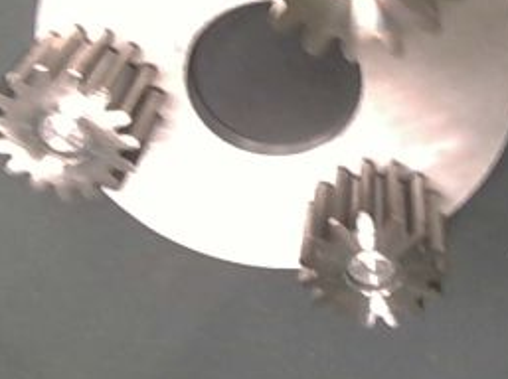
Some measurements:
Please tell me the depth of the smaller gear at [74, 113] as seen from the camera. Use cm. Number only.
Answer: 19.1
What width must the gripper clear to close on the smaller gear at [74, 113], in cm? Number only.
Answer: 3.8
